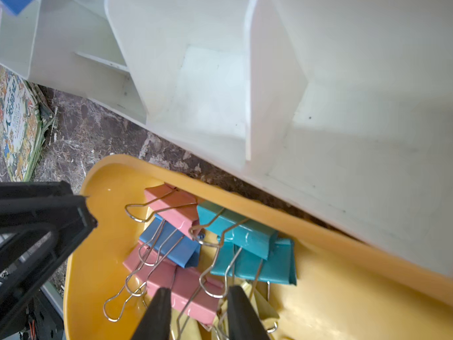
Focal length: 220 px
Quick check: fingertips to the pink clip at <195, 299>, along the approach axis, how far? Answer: 3.6 centimetres
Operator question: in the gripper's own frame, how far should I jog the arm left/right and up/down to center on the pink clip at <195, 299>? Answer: 0.1 centimetres to the left and 5.0 centimetres down
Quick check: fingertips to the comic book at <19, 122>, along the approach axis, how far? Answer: 32.0 centimetres
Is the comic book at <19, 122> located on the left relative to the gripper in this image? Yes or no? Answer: Yes
